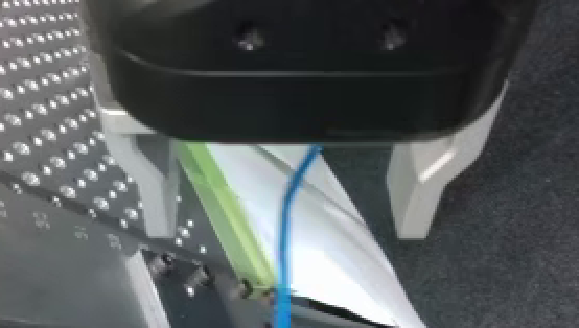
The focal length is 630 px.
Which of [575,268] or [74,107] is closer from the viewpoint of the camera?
[74,107]

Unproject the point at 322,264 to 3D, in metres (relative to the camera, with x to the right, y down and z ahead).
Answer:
(0.027, 0.080, 0.506)

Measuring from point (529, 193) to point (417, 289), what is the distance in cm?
14.7

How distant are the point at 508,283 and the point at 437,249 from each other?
84 mm

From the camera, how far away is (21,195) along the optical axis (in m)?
0.256

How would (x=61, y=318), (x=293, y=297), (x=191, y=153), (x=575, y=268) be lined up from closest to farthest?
(x=61, y=318) < (x=293, y=297) < (x=191, y=153) < (x=575, y=268)

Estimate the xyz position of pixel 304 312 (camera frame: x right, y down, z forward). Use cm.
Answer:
(1.0, 9.9, 42.2)

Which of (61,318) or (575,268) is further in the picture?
(575,268)

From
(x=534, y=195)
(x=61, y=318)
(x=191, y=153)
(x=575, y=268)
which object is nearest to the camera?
(x=61, y=318)

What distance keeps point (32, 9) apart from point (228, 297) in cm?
23.1

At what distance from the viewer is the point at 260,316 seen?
35.0 cm

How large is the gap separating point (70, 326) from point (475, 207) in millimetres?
538

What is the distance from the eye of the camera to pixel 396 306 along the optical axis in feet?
1.975

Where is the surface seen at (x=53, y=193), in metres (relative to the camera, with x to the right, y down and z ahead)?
(-0.105, 0.013, 0.276)

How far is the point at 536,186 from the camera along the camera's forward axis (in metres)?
0.650

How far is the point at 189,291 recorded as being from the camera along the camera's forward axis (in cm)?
29.5

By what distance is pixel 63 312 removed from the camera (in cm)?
22.6

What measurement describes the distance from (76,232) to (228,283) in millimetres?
104

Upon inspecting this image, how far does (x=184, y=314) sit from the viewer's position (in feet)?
0.920

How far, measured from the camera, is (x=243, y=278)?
0.352m

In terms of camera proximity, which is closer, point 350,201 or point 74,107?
point 74,107

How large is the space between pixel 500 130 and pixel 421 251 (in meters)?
0.161

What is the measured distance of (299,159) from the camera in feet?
2.320
